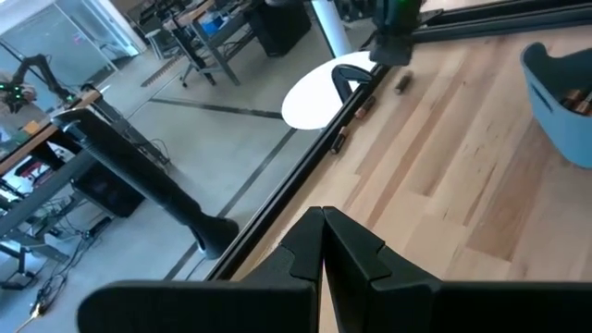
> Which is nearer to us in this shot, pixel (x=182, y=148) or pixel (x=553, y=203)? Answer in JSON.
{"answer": "pixel (x=553, y=203)"}
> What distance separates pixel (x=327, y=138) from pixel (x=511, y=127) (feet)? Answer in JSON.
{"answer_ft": 0.8}
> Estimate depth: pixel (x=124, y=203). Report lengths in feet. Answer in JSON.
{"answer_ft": 8.2}
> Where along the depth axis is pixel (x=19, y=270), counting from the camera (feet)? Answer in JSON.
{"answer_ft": 8.2}
